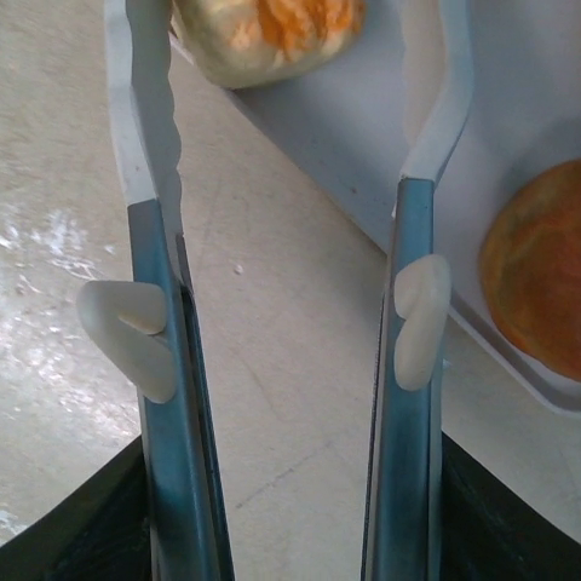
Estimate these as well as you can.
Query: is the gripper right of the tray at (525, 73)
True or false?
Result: false
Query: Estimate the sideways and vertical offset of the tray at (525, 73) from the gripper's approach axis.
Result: You'd move 9.5 centimeters to the right and 6.2 centimeters up.
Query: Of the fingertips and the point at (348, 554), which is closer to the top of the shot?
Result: The fingertips are nearer the top of the shot than the point at (348, 554).
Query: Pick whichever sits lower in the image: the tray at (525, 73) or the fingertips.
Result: The fingertips are lower in the image.
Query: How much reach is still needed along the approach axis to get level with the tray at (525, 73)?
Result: About 14.1 centimeters along the axis.
